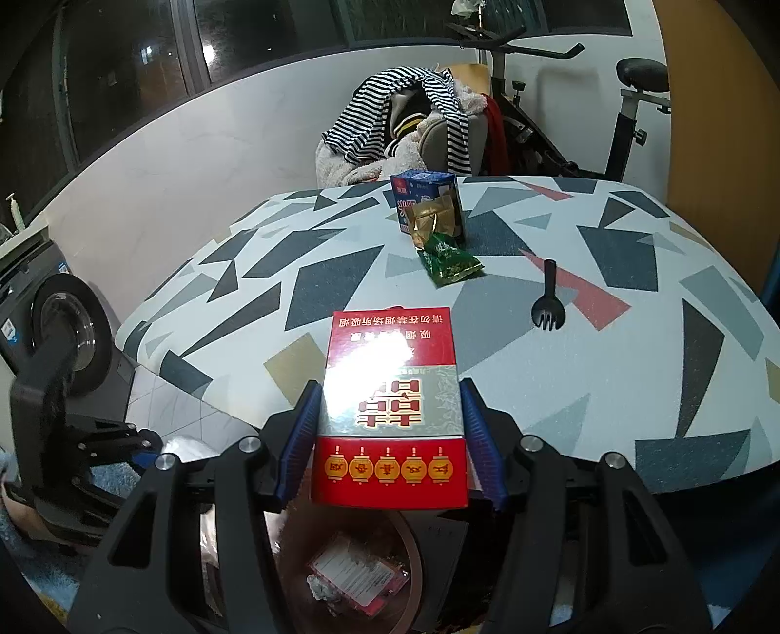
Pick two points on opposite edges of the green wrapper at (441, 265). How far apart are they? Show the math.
Actual size ≈ 4.1 cm
Opposite edges: (431, 276), (459, 248)
Apparent size = √((459 - 431)² + (276 - 248)²) = 40 px
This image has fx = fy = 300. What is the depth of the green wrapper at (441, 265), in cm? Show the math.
Distance = focal length × actual size / apparent size = 300 × 4.1 / 40 = 30.8 cm
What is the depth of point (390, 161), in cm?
83.1
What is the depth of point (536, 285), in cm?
25.3
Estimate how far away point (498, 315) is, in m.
0.234
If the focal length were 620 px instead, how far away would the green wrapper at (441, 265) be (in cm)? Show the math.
Distance = focal length × actual size / apparent size = 620 × 4.1 / 40 = 63.5 cm
